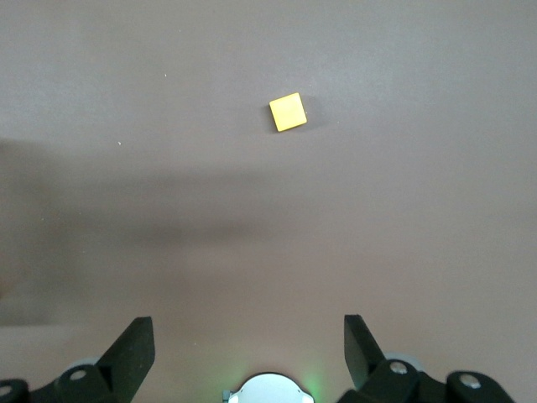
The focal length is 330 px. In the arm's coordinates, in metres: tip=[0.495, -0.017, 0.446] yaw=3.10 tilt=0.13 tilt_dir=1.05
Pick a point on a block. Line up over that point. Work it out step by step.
Block: at (288, 111)
Spot straight below the gripper: (277, 178)
Gap right in the picture ~ 0.020 m
Gap up in the picture ~ 0.119 m
Picture right, in the arm's axes = (cos(yaw), sin(yaw)) = (cos(3.10), sin(3.10)) = (-0.999, 0.042)
Picture up, in the arm's axes = (-sin(yaw), cos(yaw)) = (-0.042, -0.999)
Move = gap right * picture right + gap up * picture up = 0.020 * (-0.999, 0.042) + 0.119 * (-0.042, -0.999) = (-0.025, -0.118) m
Goal = tip + move = (0.495, -0.017) + (-0.025, -0.118) = (0.470, -0.135) m
Distance to move = sqrt((-0.025)**2 + (-0.118)**2) = 0.121 m
Lined up to begin with (within 0.02 m)? 0.121 >= 0.02, so no
